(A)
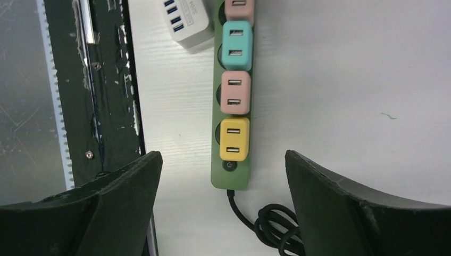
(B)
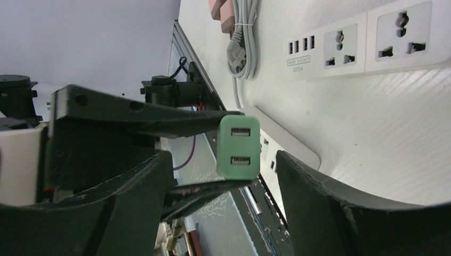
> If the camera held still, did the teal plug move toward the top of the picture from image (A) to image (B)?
no
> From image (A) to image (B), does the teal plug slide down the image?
yes
